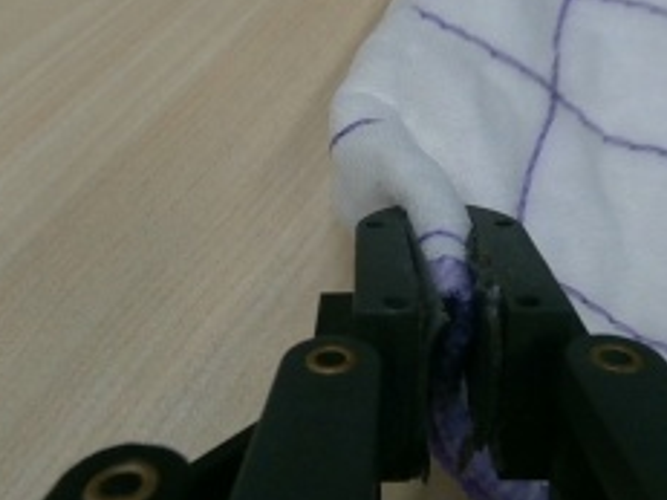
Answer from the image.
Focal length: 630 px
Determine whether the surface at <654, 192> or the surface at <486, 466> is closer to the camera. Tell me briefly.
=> Should be the surface at <486, 466>.
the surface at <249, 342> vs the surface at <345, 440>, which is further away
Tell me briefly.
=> The surface at <249, 342>, I'd say.
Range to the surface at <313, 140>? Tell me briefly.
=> 14.7 centimetres or so.
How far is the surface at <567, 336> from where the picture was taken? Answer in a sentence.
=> It's 7.3 centimetres away.
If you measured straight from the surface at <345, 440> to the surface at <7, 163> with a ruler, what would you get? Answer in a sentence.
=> The distance is about 12.1 centimetres.
